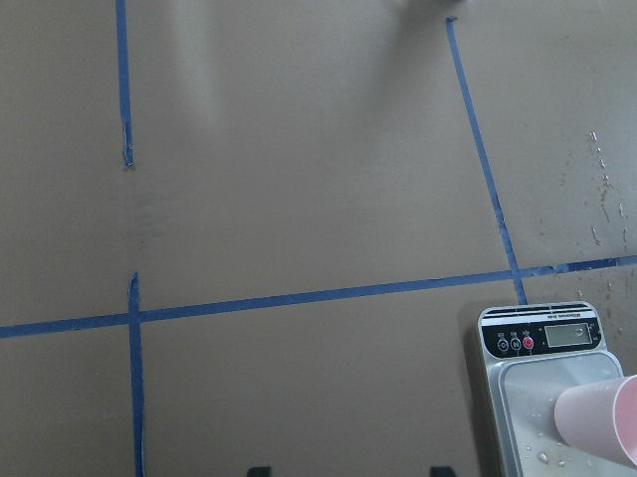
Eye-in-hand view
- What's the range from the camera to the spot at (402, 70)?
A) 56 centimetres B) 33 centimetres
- A
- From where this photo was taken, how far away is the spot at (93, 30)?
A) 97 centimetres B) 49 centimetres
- B
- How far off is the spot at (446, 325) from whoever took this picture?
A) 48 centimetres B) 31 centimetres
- A
